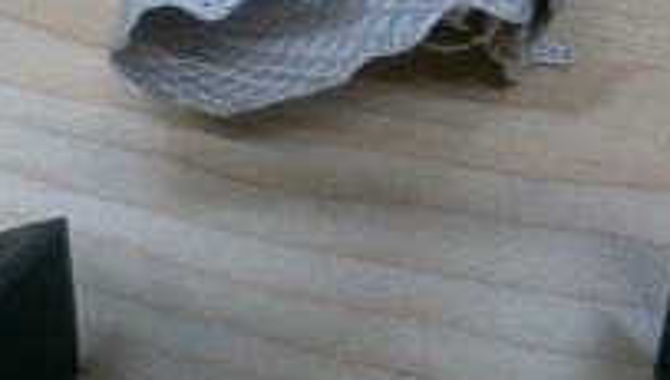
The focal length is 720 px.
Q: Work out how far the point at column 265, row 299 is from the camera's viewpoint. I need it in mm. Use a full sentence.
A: In camera coordinates, the point at column 265, row 299 has a depth of 104 mm.
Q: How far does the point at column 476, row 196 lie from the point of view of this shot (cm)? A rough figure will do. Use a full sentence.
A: The z-distance from the camera to the point at column 476, row 196 is 11 cm.
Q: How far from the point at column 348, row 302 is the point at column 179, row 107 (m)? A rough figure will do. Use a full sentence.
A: distance from the point at column 179, row 107 to the point at column 348, row 302 is roughly 0.04 m
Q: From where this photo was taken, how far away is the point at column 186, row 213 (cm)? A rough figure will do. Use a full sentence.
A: The point at column 186, row 213 sits 11 cm from the camera.
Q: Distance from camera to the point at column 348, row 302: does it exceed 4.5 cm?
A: yes
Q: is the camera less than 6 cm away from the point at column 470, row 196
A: no
